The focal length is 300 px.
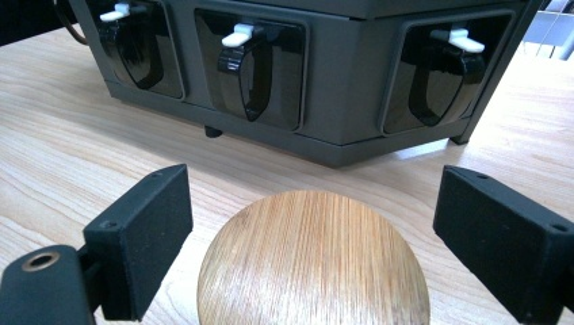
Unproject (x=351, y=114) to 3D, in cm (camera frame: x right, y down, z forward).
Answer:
(4.1, -3.1, 18.7)

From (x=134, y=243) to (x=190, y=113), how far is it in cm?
19.9

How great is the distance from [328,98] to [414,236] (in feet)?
0.328

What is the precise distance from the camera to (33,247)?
0.172 metres

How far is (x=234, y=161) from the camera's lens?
0.230 meters

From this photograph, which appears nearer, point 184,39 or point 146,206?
point 146,206

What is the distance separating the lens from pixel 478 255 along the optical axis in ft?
0.259

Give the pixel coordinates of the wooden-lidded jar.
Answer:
(312, 262)

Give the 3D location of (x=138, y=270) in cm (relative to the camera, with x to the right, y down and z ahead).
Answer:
(-3.3, 2.4, 6.6)

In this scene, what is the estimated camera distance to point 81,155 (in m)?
0.234

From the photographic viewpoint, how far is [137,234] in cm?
6.6

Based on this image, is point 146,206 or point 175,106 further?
point 175,106

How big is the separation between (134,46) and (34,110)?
0.156 m

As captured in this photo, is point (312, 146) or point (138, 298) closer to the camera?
point (138, 298)

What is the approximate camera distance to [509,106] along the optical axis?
0.295 m

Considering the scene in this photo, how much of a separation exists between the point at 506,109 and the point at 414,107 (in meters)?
0.162

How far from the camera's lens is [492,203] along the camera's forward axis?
74 mm

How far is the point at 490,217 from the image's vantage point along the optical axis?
0.074 meters
